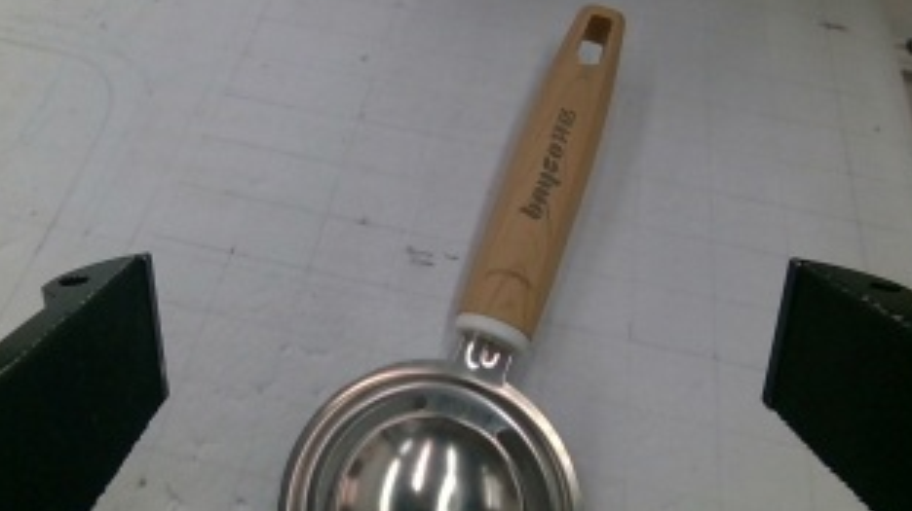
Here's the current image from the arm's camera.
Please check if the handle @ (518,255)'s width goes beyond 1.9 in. no
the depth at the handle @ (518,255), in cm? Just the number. 17
